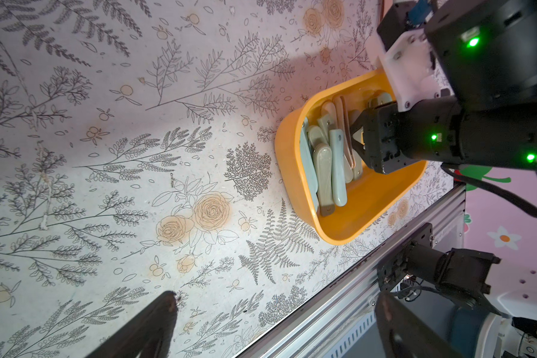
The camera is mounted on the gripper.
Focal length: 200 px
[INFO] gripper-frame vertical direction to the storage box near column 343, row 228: down
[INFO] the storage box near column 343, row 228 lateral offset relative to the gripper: right by 8 cm
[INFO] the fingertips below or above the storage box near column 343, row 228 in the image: below
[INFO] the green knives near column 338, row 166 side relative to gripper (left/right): right
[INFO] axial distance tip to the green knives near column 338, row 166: 18 cm
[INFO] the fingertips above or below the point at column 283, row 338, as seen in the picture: above
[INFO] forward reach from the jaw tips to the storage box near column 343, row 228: 15 cm
